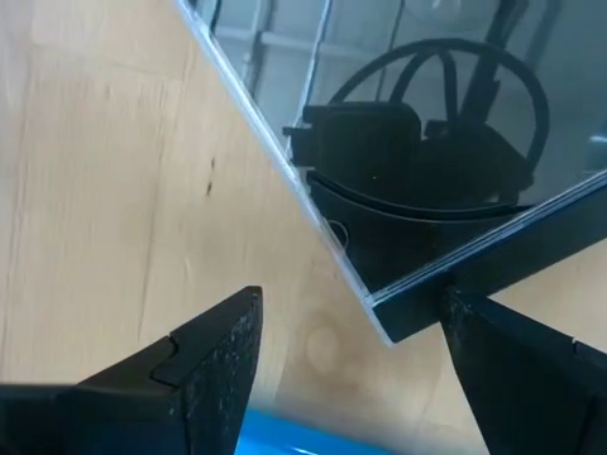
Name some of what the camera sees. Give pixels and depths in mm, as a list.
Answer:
- glossy case (488, 152): 105 mm

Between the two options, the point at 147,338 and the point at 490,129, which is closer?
the point at 490,129

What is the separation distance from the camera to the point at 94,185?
0.391ft

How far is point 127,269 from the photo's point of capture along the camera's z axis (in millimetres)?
123

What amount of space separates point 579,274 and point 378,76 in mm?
77

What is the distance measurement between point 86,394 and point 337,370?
95 millimetres

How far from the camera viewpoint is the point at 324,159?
4.35 inches

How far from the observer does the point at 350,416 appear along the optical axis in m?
0.125

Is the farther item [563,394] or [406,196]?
[406,196]

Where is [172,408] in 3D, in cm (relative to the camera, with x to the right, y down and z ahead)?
(-1.8, 2.5, 5.5)

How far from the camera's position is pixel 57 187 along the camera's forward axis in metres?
0.120

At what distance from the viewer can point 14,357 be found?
0.132 m

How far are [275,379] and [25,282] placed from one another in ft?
0.275

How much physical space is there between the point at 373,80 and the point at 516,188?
0.152ft

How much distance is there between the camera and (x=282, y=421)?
128mm

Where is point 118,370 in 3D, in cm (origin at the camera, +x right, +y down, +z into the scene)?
(-2.8, 2.2, 6.2)

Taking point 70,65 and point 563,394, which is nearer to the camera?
point 563,394

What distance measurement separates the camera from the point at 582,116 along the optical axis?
0.101 m
